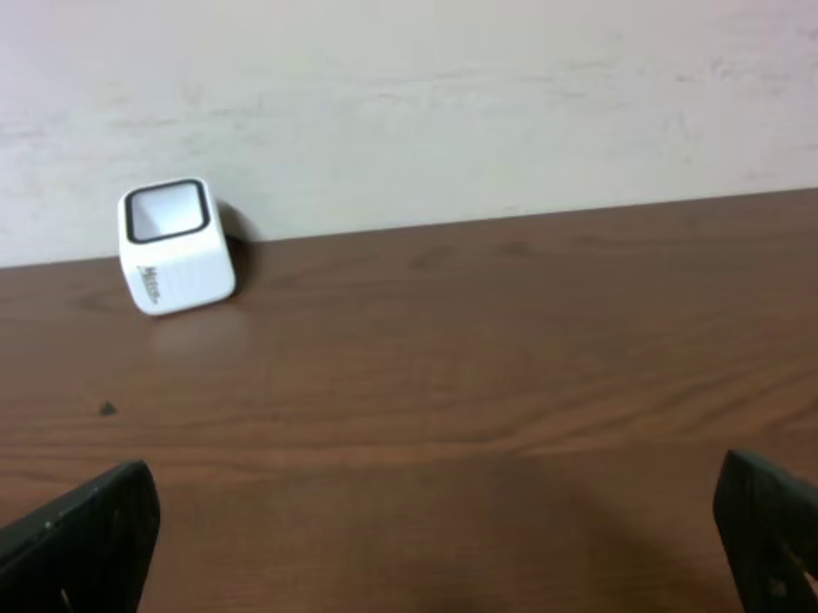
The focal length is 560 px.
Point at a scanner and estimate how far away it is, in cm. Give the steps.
Pixel: (174, 251)
Opposite edges: (120, 259), (224, 233)
Apparent span = √((224 - 120)² + (259 - 233)²) = 107 px
Real span ≈ 8.7 cm
Depth = focal length × real span / apparent span = 560 × 8.7 / 107 = 45.5 cm
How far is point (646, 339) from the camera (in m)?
0.39
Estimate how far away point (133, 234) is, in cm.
48.1
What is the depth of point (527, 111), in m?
0.55
